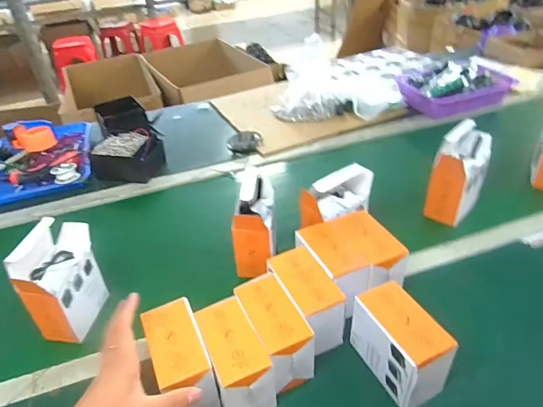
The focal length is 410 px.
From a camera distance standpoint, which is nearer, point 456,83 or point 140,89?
point 456,83

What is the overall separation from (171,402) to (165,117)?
38.33 inches

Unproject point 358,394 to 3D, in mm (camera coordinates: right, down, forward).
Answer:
(111, 246, 538)

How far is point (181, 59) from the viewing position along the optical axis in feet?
7.282

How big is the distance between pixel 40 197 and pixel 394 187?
32.91 inches

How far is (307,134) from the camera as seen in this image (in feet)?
3.692

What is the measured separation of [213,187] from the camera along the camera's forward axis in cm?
100.2

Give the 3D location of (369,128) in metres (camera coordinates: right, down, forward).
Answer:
(0.268, -0.207, 1.151)

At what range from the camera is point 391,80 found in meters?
1.342

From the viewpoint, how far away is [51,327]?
2.046ft

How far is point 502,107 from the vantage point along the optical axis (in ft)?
4.461

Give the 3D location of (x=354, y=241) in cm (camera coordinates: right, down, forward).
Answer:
(12.6, 5.8, 63.6)

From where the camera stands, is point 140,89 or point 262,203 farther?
point 140,89

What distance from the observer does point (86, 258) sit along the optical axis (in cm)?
63.7

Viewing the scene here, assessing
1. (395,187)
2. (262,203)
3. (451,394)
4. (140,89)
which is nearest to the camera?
(451,394)

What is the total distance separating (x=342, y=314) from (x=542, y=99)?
1.138 metres

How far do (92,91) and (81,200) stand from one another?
1357 mm

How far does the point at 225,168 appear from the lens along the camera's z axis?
3.360ft

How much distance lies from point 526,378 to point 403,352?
170 millimetres

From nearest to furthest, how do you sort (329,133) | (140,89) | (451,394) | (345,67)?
(451,394) < (329,133) < (345,67) < (140,89)

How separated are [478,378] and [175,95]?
141.0 centimetres

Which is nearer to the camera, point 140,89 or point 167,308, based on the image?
point 167,308

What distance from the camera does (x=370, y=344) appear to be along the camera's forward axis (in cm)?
54.4
